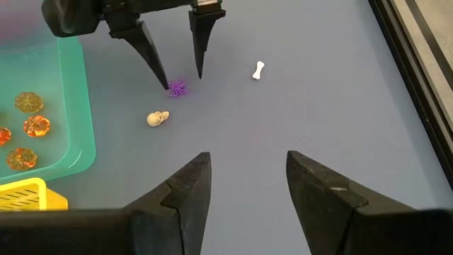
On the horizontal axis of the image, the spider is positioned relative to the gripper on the left.
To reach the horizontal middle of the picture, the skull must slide right.
